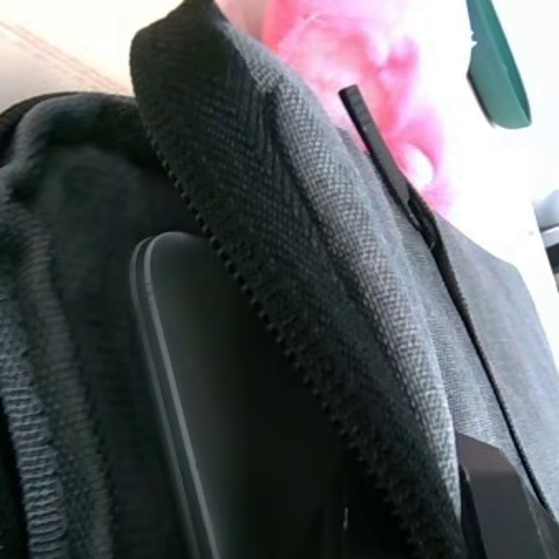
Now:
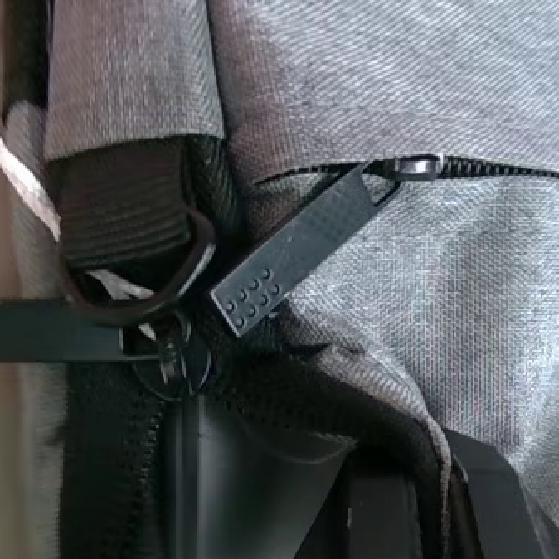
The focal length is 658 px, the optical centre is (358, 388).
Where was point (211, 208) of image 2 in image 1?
moved
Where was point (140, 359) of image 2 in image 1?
moved
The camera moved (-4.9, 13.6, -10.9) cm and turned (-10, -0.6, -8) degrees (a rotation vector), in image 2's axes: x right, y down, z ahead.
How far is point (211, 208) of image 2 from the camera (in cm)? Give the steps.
In image 1: it moved, so can't triangulate
Depth by eye ~ 8.6 cm
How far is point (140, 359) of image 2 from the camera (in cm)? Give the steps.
In image 1: it moved, so can't triangulate
Depth by eye ~ 8.4 cm
